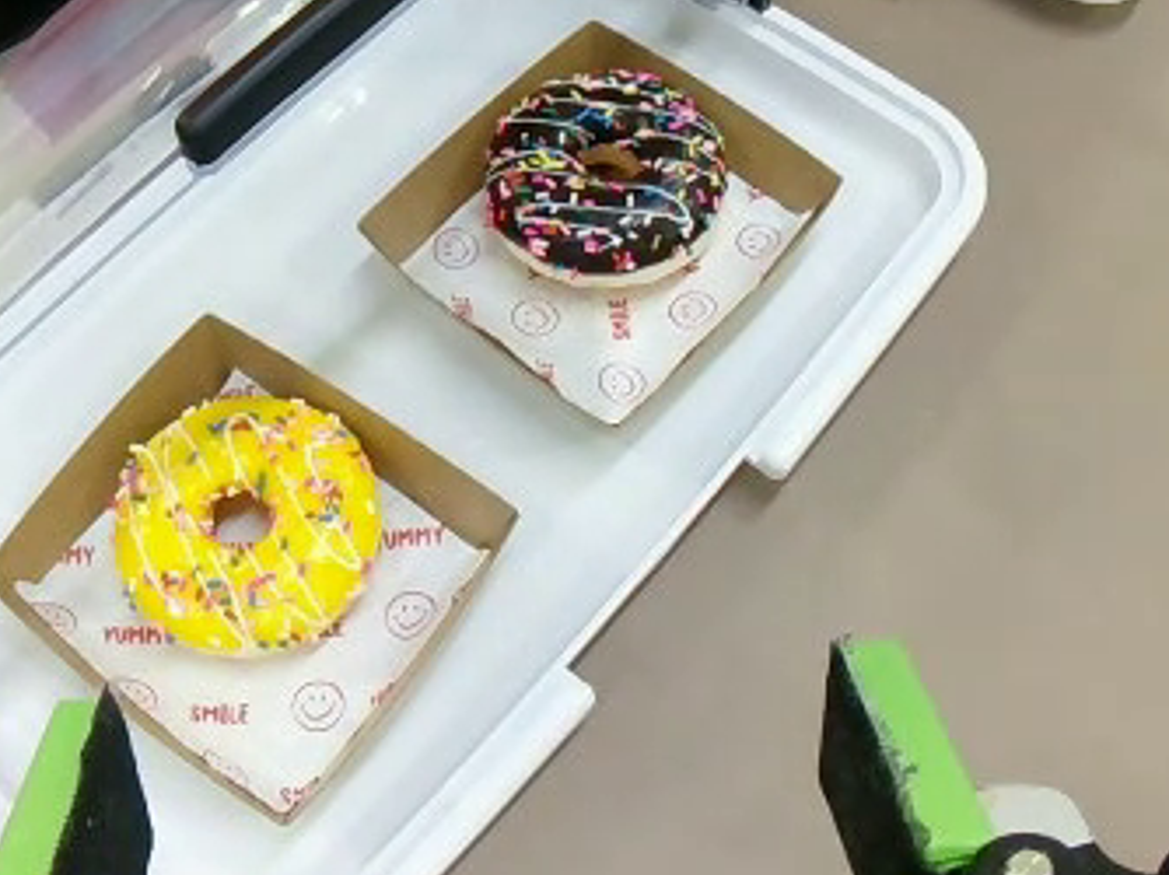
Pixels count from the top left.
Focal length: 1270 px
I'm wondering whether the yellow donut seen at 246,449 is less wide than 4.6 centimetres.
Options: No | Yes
No
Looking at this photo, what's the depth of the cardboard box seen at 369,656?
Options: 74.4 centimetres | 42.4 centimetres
42.4 centimetres
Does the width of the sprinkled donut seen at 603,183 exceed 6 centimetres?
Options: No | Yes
Yes
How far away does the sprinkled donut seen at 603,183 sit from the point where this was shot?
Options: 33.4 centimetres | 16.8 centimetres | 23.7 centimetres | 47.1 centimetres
47.1 centimetres
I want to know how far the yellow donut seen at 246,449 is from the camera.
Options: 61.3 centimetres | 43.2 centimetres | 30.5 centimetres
43.2 centimetres
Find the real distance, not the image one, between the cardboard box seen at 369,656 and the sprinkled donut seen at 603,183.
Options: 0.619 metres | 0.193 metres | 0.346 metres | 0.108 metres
0.193 metres
